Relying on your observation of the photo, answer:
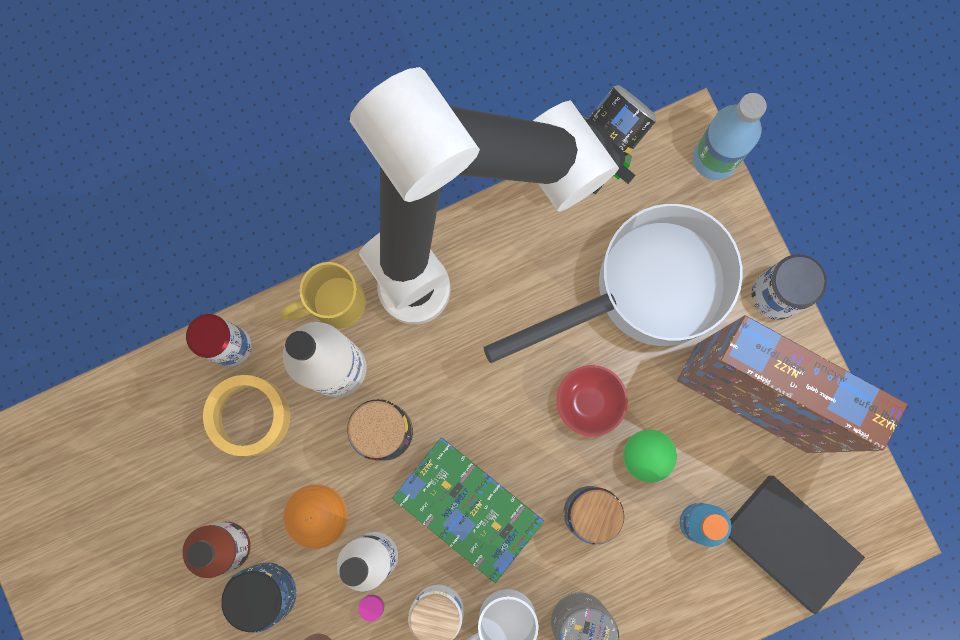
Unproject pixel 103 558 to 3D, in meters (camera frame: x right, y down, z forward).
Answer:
(-0.481, 0.304, 1.518)

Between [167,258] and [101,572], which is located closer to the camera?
[101,572]

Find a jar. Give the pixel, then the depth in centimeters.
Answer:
[379,430], 142.1 centimeters

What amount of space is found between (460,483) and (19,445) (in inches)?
22.72

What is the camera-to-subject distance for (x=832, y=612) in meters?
2.122

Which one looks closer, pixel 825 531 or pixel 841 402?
pixel 841 402

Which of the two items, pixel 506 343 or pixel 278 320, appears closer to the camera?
pixel 506 343

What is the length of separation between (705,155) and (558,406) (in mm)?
367

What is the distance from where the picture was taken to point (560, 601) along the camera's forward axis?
4.877ft

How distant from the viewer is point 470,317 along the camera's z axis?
154.9cm

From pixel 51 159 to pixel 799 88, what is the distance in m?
1.415

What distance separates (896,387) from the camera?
2.168 m

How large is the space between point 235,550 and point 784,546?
26.58 inches

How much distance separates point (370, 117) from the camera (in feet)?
2.960

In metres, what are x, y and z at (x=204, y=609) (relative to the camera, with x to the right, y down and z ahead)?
(-0.350, 0.367, 1.508)

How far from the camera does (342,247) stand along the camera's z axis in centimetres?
221.3

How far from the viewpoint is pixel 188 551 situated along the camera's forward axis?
1.380 metres

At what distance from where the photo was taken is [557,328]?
4.717ft
